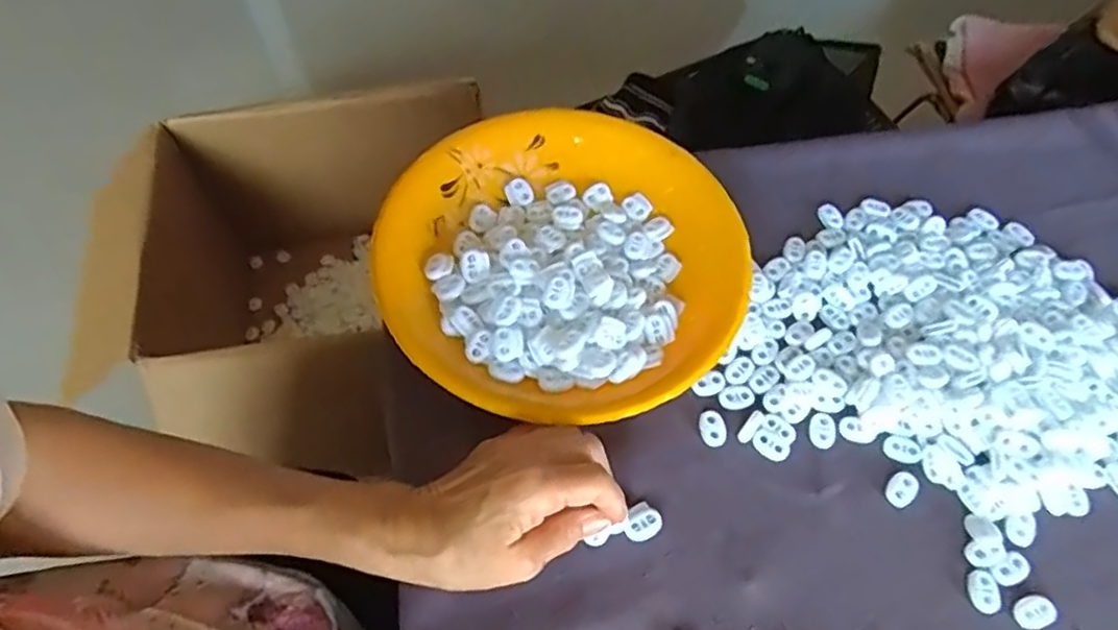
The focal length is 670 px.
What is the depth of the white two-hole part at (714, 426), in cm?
42.0
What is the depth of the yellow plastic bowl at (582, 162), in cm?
45.6
